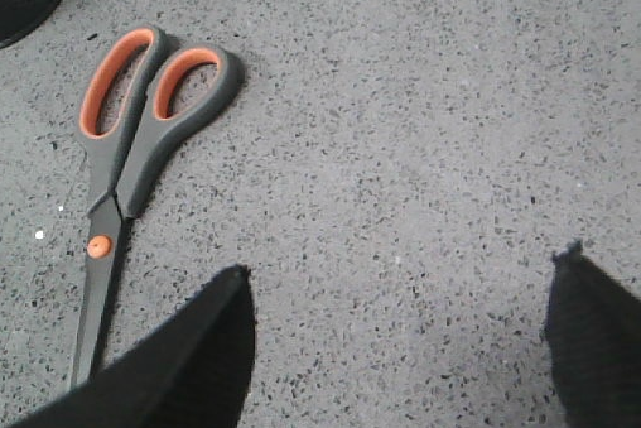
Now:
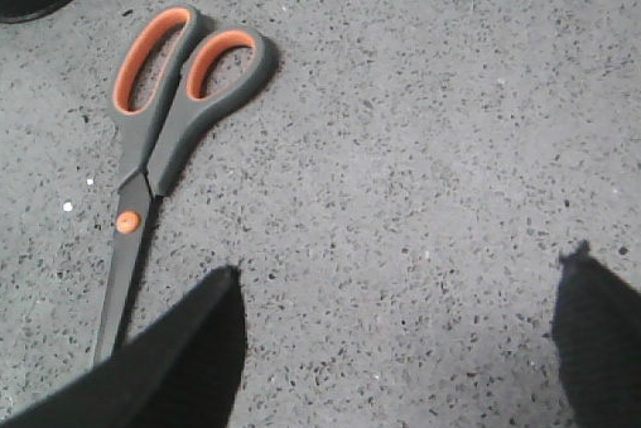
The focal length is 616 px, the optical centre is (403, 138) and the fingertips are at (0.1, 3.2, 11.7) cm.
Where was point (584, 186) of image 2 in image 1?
[549, 181]
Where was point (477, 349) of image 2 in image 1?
[450, 350]
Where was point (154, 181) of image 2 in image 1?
[124, 203]
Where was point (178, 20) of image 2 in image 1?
[143, 41]
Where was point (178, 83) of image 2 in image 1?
[144, 104]
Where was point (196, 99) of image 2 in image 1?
[163, 118]
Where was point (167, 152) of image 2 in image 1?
[136, 174]
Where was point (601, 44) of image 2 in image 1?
[560, 41]
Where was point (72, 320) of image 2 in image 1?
[48, 348]
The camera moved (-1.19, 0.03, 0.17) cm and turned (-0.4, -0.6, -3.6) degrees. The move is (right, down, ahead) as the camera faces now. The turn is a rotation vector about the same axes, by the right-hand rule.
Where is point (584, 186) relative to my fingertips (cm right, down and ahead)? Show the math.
In image 1: (549, 181)
Lens distortion: small
With the camera's turn undone = (549, 181) rotated by (0.4, 0.6, 3.6) degrees = (553, 186)
Parallax in x = 553 − 584 = -31 px
Pixels from centre = 553 − 403 = 150 px
Depth = (focal length × move right − pixels from centre × move ahead) / parallax = (616 × (-1.19) − 150 × 0.17) / (-31) = (-733.04 − 25.5) / (-31) = -758.54 / (-31) = 24.5 cm
Right of the camera = (x − centre x) × depth / focal length = (584 − 403) × 24.5 / 616 = 7.2 cm
Down from the camera = (y − centre y) × depth / focal length = (186 − 138) × 24.5 / 616 = 1.9 cm
From the fingertips = (right, down, depth) − fingertips = (7.2, 1.9, 24.5) − (0.1, 3.2, 11.7) = (7.1, -1.3, 12.8) cm
Between the fingers? no
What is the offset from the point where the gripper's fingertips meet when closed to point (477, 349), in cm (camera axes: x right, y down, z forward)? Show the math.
In image 1: (450, 350)
Lens distortion: small
With the camera's turn undone = (450, 350) rotated by (0.4, 0.6, 3.6) degrees = (443, 348)
Parallax in x = 443 − 477 = -34 px
Pixels from centre = 443 − 403 = 40 px
Depth = (focal length × move right − pixels from centre × move ahead) / parallax = (616 × (-1.19) − 40 × 0.17) / (-34) = (-733.04 − 6.8) / (-34) = -739.84 / (-34) = 21.8 cm
Right of the camera = (x − centre x) × depth / focal length = (477 − 403) × 21.8 / 616 = 2.6 cm
Down from the camera = (y − centre y) × depth / focal length = (349 − 138) × 21.8 / 616 = 7.5 cm
From the fingertips = (right, down, depth) − fingertips = (2.6, 7.5, 21.8) − (0.1, 3.2, 11.7) = (2.5, 4.3, 10.1) cm
Between the fingers? no
